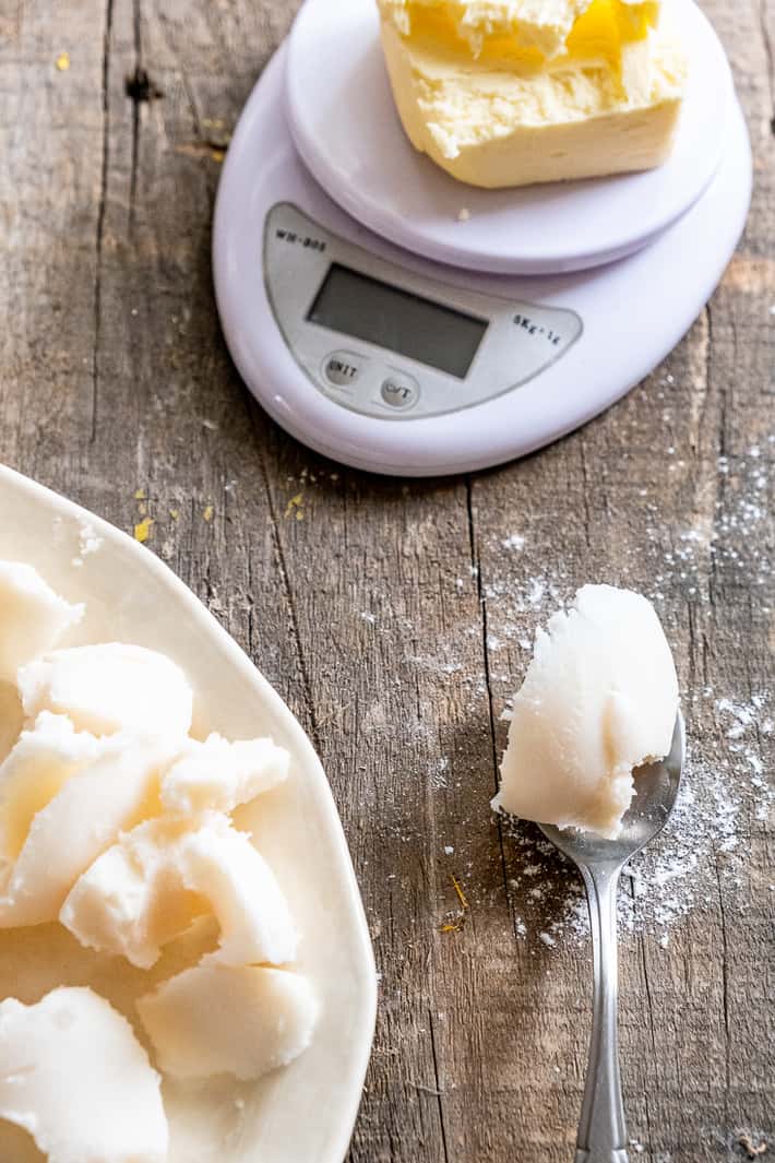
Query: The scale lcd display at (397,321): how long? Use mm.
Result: 45 mm
